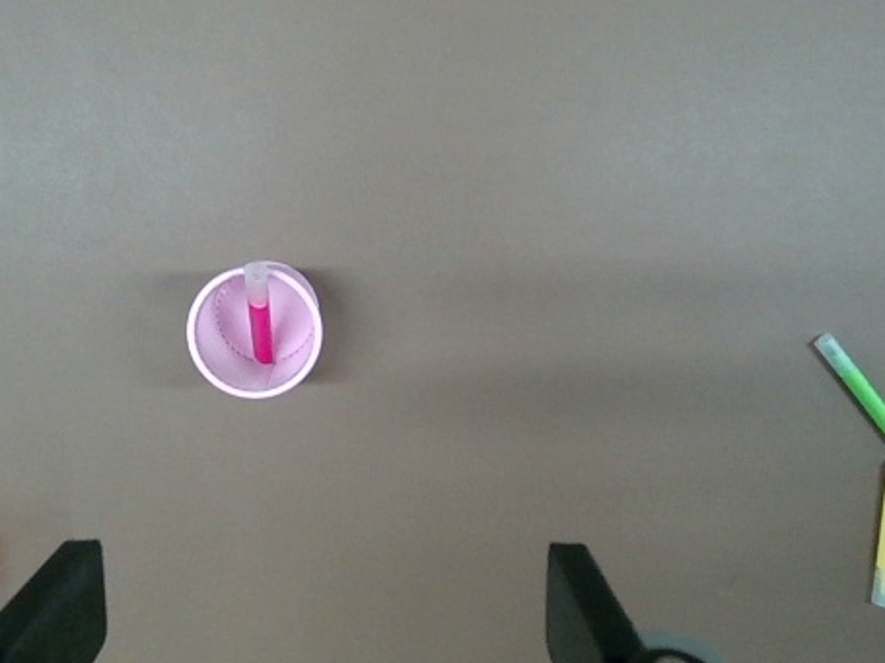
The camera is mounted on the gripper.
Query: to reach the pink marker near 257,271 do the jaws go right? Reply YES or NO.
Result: NO
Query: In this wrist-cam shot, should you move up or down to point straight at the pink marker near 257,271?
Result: up
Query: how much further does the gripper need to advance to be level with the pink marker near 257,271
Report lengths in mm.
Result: 327 mm
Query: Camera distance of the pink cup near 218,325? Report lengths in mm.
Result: 586 mm
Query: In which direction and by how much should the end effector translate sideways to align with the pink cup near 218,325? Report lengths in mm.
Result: 111 mm to the left
